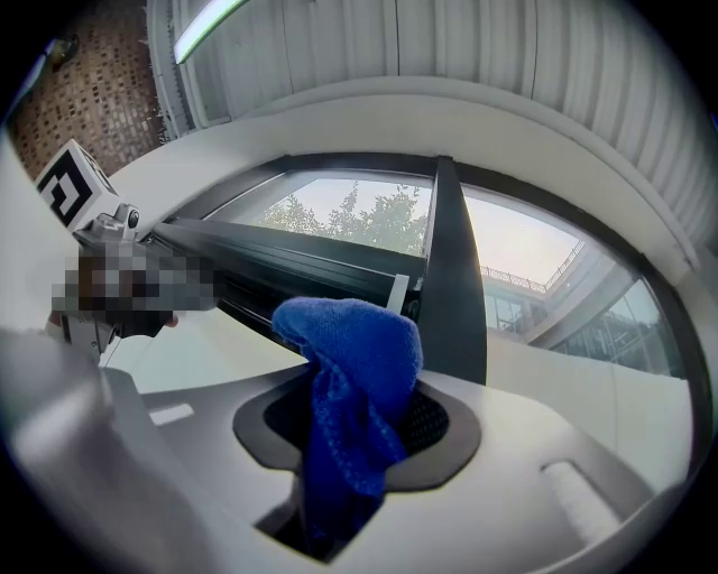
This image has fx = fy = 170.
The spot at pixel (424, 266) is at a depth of 19 cm.
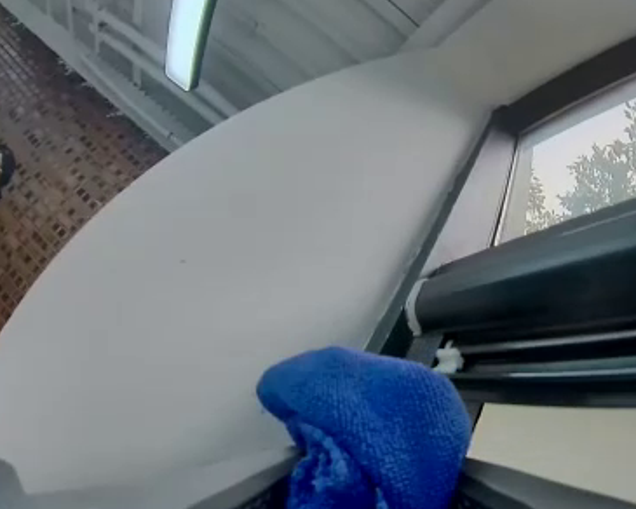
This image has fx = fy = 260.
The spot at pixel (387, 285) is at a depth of 31 cm.
